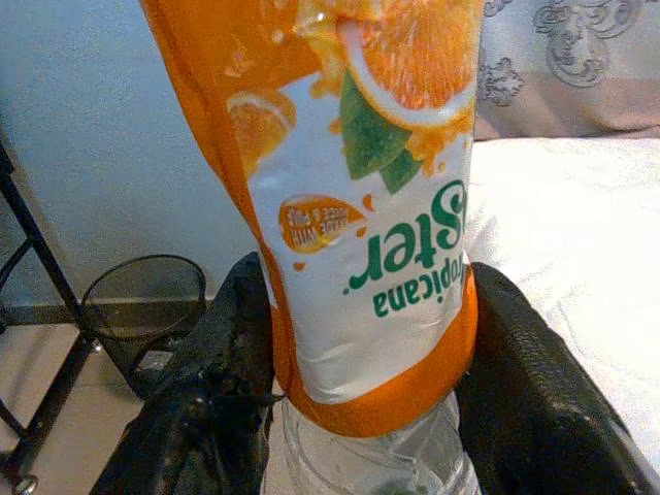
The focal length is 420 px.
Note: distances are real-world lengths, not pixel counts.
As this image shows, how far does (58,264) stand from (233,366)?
3.586 feet

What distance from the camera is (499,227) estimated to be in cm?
49.2

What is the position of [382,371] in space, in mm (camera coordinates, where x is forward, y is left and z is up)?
(65, -8, -20)

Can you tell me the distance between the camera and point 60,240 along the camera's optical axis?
940 millimetres

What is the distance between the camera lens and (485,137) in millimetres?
652

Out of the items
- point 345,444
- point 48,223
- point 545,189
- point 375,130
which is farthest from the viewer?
point 48,223

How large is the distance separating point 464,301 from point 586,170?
0.590 m

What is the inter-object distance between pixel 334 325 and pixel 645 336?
14.94 inches

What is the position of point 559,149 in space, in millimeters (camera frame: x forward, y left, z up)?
(608, -333, 140)

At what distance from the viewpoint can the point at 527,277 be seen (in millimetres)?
424

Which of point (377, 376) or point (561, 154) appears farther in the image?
point (561, 154)

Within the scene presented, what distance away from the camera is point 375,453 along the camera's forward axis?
0.255ft

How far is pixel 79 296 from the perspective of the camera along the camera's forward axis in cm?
102.2

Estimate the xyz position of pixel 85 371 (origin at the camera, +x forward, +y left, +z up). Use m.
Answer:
(0.979, 0.574, -0.295)

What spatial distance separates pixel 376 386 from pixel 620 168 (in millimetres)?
628

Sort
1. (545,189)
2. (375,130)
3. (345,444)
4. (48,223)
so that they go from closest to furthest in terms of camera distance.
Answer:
(375,130)
(345,444)
(545,189)
(48,223)

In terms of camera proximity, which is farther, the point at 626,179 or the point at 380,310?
the point at 626,179

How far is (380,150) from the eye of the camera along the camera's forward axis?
58mm

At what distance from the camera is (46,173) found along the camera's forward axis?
0.858 meters

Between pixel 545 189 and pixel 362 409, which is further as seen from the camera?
pixel 545 189

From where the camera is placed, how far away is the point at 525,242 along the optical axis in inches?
18.06

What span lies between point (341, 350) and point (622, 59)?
75.9cm

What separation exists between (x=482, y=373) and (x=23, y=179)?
3.392 feet
